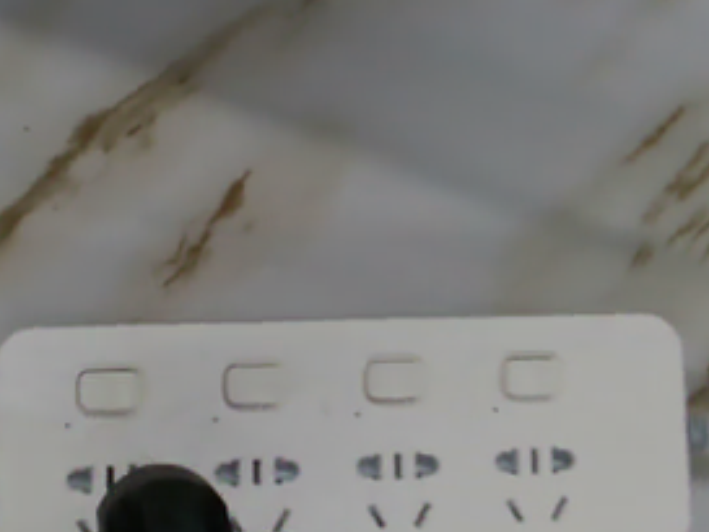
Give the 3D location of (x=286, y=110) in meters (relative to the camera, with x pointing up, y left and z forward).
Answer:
(0.049, 0.021, 0.372)

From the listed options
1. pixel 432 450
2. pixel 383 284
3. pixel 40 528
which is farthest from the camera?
pixel 383 284

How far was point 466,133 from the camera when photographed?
0.39 metres

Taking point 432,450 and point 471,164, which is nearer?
point 432,450

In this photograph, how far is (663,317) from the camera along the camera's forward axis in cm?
40.5

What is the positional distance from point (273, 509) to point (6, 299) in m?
0.10

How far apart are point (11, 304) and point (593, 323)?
175mm

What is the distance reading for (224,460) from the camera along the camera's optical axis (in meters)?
0.33

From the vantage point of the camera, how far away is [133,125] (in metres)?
0.36

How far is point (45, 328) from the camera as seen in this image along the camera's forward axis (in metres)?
0.32

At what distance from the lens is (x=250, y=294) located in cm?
36.5

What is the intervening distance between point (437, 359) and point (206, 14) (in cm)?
12.9

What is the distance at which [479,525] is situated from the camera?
1.157 ft

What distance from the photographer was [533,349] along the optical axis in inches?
14.20

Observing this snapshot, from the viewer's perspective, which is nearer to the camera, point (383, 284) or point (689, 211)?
point (383, 284)

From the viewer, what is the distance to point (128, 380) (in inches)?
12.72

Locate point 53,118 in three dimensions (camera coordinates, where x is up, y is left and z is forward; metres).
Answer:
(0.045, 0.092, 0.350)

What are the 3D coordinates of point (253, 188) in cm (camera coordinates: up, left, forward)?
(2.5, 3.2, 36.7)

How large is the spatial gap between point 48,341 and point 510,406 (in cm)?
13.7

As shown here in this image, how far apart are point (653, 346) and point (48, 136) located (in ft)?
0.64

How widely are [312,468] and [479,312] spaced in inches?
3.26

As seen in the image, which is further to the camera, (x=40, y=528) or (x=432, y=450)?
(x=432, y=450)

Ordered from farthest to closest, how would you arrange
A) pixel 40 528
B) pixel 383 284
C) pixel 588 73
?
pixel 588 73
pixel 383 284
pixel 40 528
